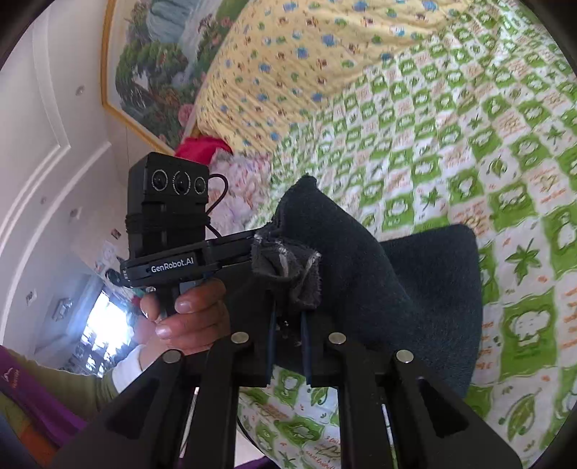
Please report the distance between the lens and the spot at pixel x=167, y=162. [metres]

0.161

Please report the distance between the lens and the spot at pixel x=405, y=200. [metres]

0.213

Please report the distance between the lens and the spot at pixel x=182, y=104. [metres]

0.984

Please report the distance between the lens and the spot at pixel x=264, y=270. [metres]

0.116

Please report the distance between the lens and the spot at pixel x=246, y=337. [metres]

0.079

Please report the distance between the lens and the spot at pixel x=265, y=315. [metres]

0.095

